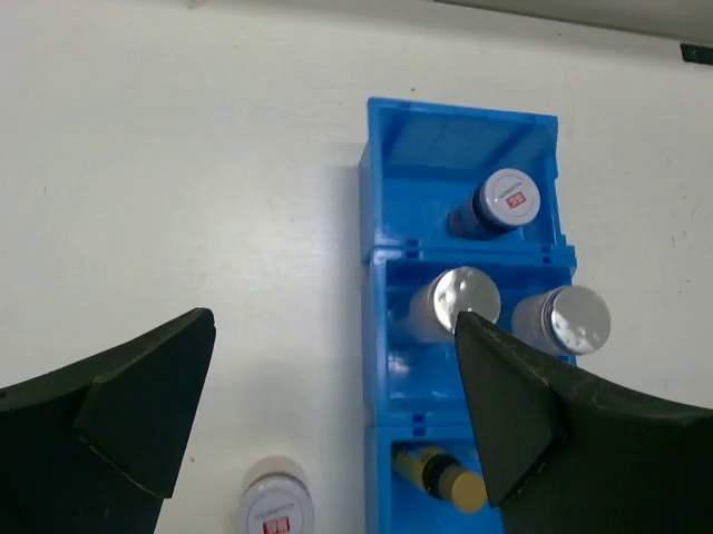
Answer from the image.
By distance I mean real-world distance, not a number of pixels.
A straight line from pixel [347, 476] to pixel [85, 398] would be 0.411 m long.
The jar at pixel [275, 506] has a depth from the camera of 0.339 m.
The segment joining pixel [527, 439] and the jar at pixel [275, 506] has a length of 0.306 m.
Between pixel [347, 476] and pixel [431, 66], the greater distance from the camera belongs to pixel [431, 66].
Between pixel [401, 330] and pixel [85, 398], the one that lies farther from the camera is pixel [401, 330].
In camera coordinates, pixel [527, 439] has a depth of 0.088 m.
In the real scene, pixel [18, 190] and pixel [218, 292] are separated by 0.230 m, point to point.
